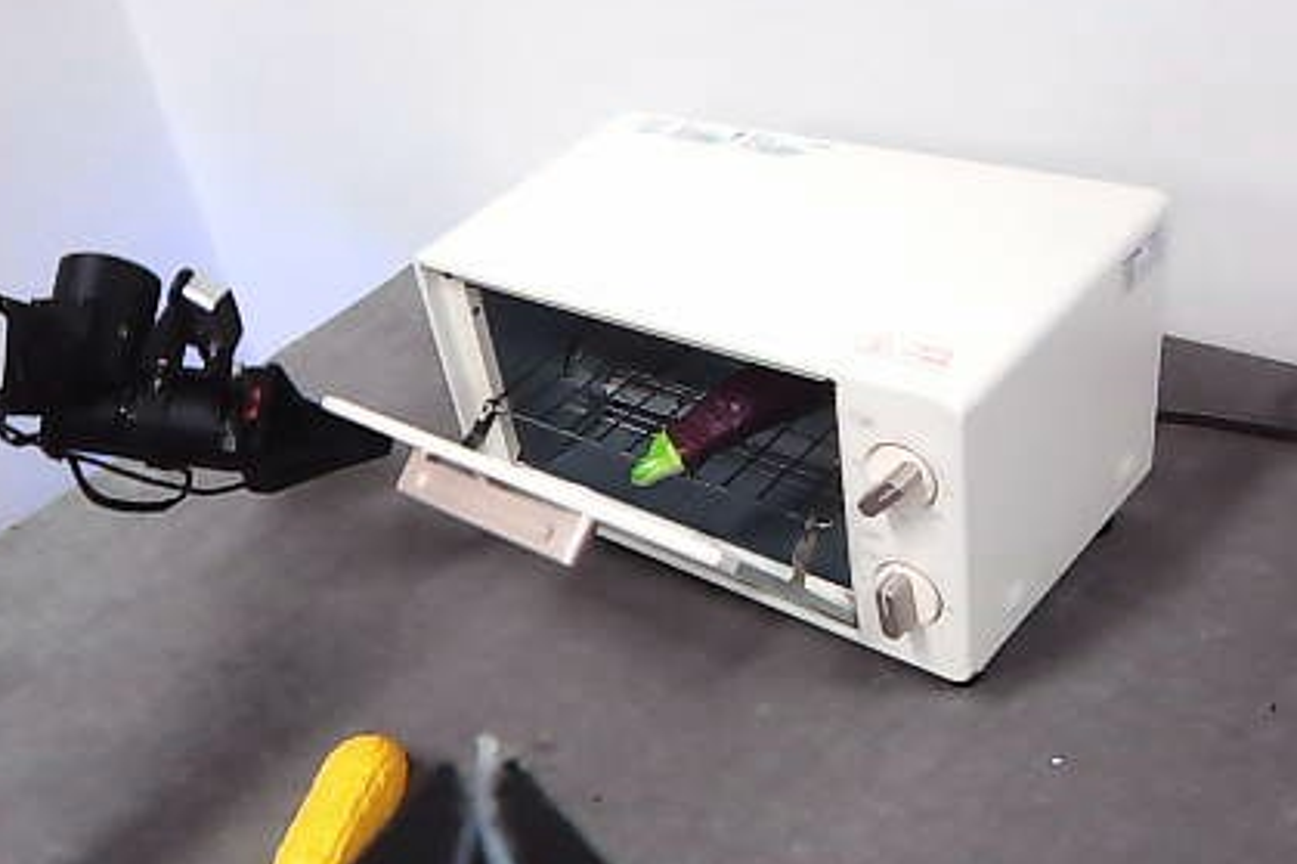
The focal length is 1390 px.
(1) how wide would u say the oven is
Solution: The real width of the oven is roughly 26.8 cm.
(2) Kindly provide the distance between the oven at pixel column 923, row 283 and the table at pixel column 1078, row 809.
Solution: distance from the oven to the table is roughly 26.5 cm
